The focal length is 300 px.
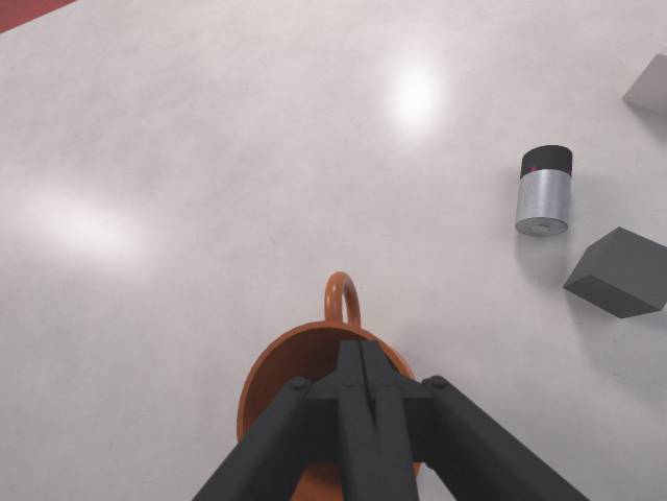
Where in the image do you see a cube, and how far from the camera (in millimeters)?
(622, 275), 185 millimeters

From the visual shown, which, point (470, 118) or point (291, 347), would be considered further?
point (470, 118)

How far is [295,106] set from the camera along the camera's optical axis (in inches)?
13.73

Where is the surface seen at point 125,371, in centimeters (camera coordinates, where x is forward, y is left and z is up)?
(28.7, 19.6, -11.4)

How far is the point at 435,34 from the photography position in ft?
1.098

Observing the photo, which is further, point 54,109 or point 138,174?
point 54,109

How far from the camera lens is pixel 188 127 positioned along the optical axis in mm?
381

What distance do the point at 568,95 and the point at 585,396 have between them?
250mm

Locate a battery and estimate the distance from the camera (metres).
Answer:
(544,191), 0.218 metres

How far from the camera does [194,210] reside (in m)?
0.333

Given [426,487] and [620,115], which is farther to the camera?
[620,115]

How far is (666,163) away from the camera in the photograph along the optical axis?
0.235m

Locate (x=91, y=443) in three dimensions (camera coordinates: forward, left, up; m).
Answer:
(0.272, 0.216, -0.171)

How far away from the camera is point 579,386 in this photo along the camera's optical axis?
0.202 m

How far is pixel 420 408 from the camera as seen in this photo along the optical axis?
0.289 feet

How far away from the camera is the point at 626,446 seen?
0.187m

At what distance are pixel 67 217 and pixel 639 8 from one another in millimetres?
651

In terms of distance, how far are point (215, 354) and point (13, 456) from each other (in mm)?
220

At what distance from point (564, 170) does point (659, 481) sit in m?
0.199
